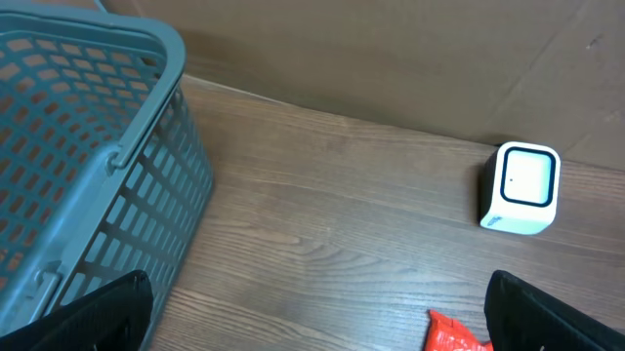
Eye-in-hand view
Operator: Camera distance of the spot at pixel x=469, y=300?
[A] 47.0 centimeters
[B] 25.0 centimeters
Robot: [A]
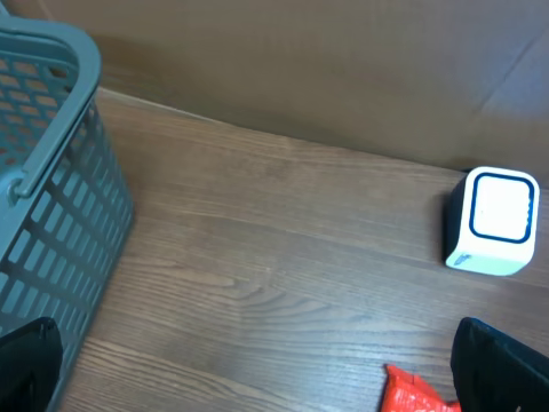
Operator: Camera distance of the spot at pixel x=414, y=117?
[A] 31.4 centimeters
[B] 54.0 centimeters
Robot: [B]
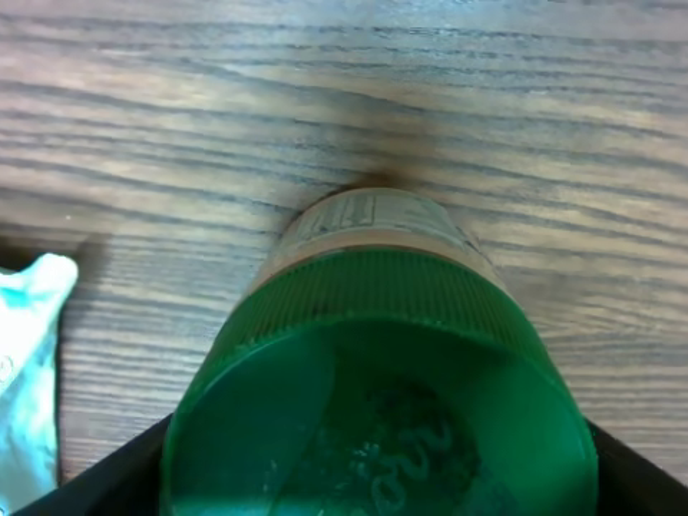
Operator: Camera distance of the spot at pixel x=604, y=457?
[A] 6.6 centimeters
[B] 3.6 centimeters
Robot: [A]
